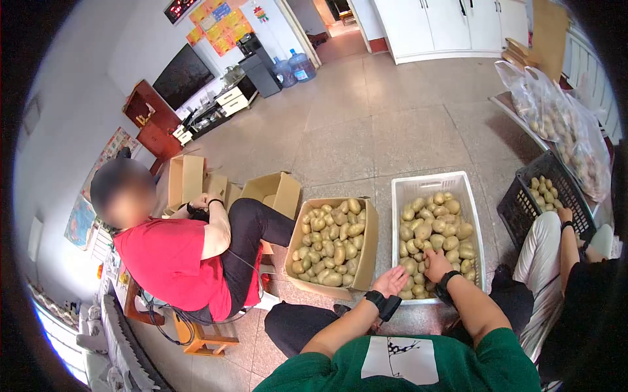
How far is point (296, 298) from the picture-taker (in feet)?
3.09

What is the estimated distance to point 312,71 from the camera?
103.38 inches

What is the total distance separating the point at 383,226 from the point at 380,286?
19.21 inches

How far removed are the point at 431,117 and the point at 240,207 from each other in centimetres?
141.4

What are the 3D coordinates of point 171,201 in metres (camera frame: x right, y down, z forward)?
(-1.106, 0.076, 1.186)

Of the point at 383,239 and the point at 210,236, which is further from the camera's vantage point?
the point at 383,239

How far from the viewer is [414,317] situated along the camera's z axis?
26.08 inches

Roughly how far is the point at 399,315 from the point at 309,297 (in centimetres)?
44.7

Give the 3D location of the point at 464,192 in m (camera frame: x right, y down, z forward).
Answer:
(0.574, 0.005, 0.661)

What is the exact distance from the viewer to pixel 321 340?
35.7 centimetres

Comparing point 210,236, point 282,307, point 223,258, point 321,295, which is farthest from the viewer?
point 321,295

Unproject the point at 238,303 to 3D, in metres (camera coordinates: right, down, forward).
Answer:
(-0.353, 0.479, 0.707)

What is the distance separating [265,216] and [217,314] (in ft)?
1.54

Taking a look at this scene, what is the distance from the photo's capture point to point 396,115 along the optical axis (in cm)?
146.6

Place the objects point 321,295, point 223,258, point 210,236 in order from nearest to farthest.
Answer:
point 210,236 → point 223,258 → point 321,295

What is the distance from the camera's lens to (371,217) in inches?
32.74

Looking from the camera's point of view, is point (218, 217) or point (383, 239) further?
point (383, 239)

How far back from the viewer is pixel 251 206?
0.77 m

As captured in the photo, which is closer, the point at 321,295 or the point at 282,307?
the point at 282,307

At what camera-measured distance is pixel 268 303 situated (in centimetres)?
83.2

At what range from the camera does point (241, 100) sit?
2787 millimetres

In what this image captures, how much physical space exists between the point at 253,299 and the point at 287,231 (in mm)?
370

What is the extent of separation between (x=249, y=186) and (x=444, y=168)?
1.22m
